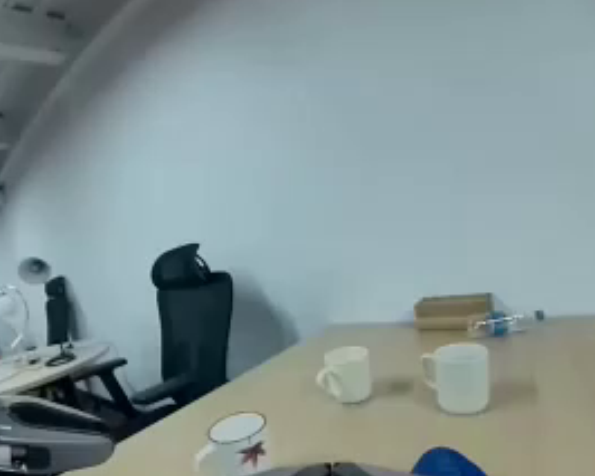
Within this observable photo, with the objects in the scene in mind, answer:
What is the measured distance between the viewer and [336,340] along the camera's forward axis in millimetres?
1038

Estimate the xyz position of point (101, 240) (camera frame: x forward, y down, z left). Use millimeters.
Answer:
(2176, -19, 1321)

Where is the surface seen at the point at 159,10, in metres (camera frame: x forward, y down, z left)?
(1.688, -1.254, 0.755)

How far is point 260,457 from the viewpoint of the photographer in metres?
0.375

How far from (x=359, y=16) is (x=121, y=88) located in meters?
1.474

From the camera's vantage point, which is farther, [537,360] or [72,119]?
[72,119]

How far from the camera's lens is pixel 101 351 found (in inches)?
58.82

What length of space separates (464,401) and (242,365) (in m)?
1.271

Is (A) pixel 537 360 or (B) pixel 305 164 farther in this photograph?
(B) pixel 305 164

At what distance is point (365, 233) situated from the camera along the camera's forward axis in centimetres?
116.9

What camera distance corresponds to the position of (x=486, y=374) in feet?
1.509

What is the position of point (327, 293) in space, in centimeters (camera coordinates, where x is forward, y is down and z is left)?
(127.3, 21.2, -11.4)

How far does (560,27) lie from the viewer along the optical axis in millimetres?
772

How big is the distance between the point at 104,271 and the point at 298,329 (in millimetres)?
1592

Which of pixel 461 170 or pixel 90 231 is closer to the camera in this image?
pixel 461 170

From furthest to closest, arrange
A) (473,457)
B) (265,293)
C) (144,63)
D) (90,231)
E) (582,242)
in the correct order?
(90,231) > (144,63) > (265,293) > (582,242) > (473,457)

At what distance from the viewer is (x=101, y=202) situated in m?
2.116

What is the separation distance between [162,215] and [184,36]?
90.5 cm

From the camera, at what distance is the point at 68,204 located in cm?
243.3

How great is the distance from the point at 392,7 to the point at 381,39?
12.0 cm

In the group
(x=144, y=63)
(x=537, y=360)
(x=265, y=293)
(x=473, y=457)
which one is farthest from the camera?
(x=144, y=63)

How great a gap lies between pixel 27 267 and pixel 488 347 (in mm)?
1759

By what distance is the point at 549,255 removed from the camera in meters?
0.831
